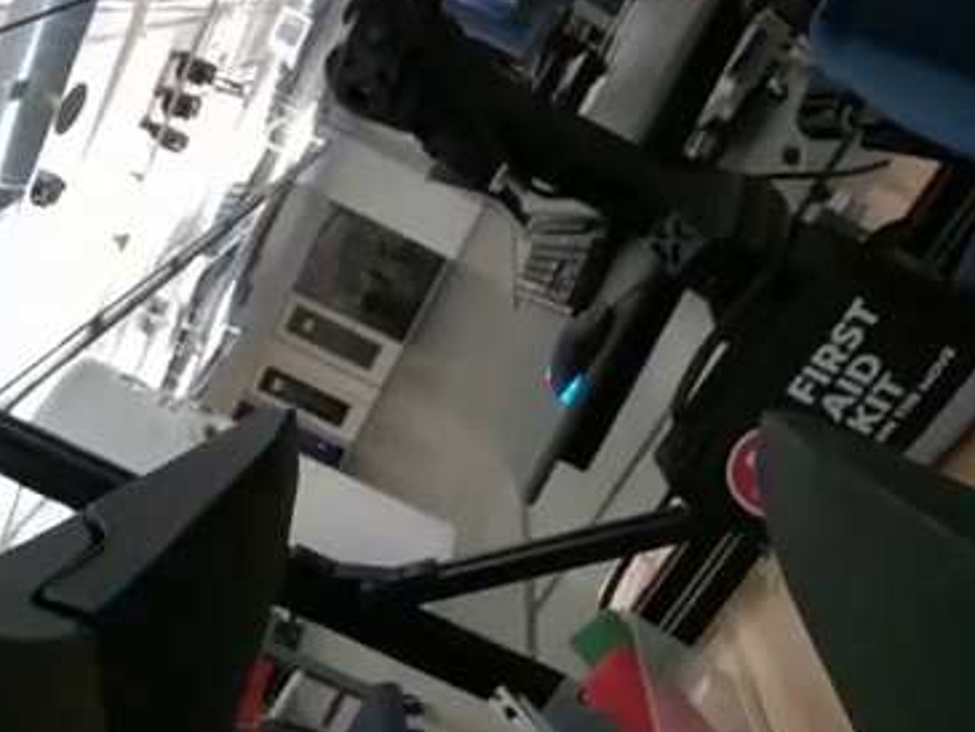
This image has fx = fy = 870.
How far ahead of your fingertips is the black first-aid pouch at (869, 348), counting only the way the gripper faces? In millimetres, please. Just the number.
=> 323
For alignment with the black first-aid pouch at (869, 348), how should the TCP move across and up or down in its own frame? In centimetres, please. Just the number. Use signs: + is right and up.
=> (+21, -13)
